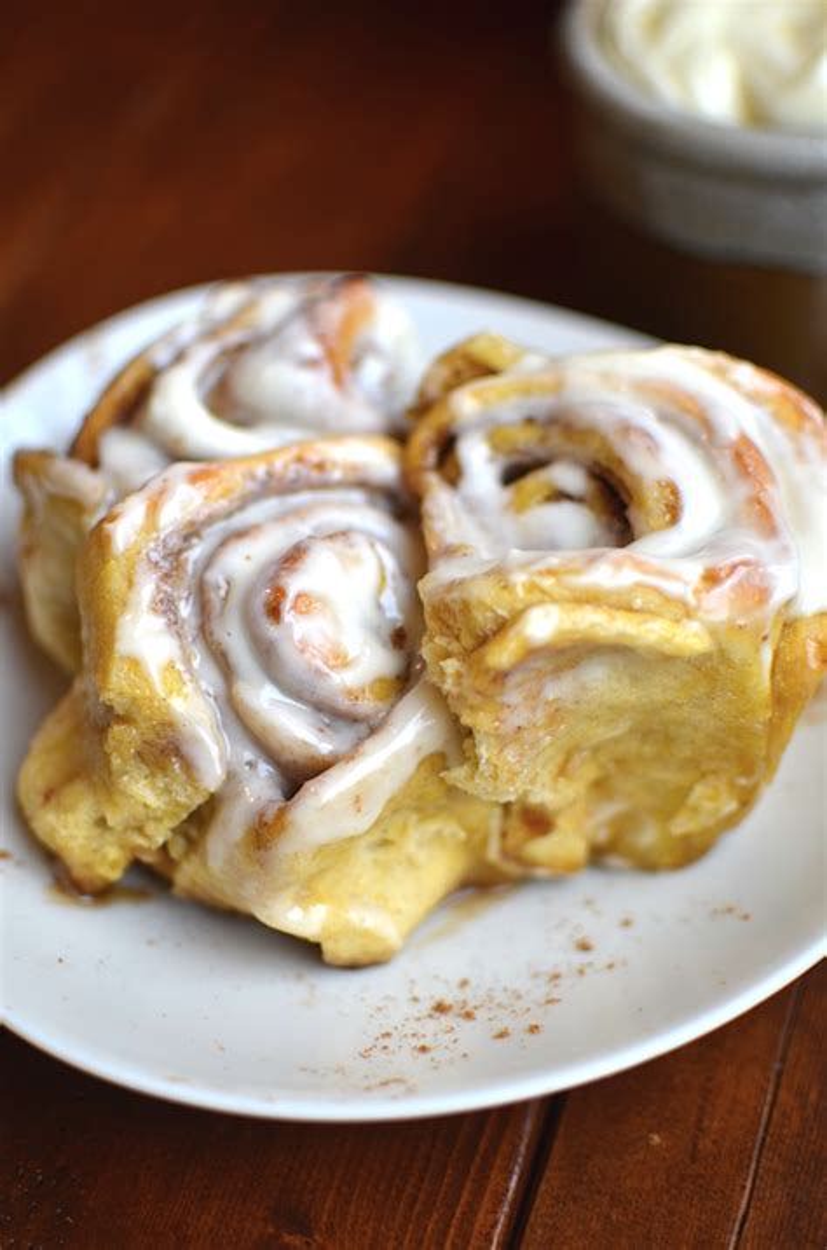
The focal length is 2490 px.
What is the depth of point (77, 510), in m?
0.47
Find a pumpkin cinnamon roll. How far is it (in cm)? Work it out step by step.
Pixel: (260, 704)
Edge pixels: (218, 463), (334, 961)
Span in the image = √((334 − 218)² + (961 − 463)²) = 511 px
True span ≈ 9.0 cm
Distance = focal length × true span ÷ span in the image = 2490 × 9.0 ÷ 511 = 43.9 cm
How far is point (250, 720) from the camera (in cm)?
43.2
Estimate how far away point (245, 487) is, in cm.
45.7
